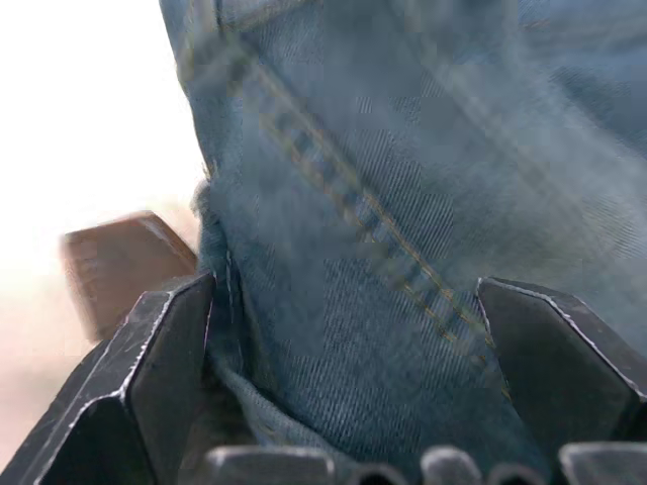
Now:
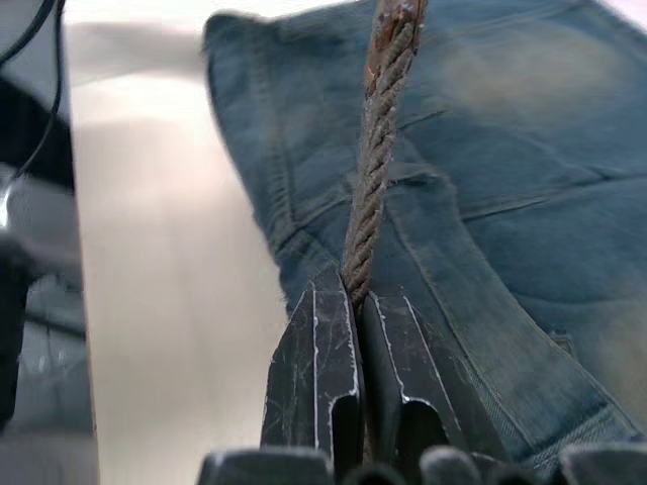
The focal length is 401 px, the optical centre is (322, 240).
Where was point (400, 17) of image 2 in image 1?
moved
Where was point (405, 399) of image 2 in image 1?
on the gripper
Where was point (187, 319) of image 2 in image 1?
out of view
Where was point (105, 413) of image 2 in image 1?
out of view
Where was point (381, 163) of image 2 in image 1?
moved
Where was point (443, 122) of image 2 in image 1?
out of view
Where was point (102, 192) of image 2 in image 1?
out of view
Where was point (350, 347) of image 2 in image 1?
on the gripper
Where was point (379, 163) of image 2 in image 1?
moved
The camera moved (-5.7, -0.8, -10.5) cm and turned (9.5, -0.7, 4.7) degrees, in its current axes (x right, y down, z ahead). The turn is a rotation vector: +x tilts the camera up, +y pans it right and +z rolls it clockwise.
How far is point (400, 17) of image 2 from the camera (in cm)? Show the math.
Same point in image 1: it moved, so can't triangulate
Depth ~ 7.8 cm
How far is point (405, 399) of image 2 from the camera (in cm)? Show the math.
Same point in image 1: it moves with the camera, so can't triangulate
Depth ~ 5.8 cm
